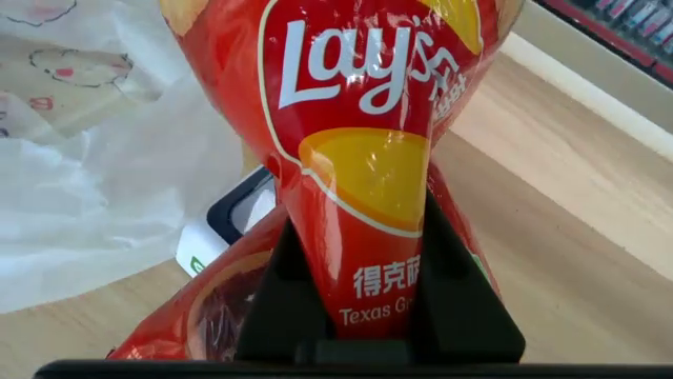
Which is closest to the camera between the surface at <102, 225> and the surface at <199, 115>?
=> surface at <102, 225>
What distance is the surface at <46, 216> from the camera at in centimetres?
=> 15.1
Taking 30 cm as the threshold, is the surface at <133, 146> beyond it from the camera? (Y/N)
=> N
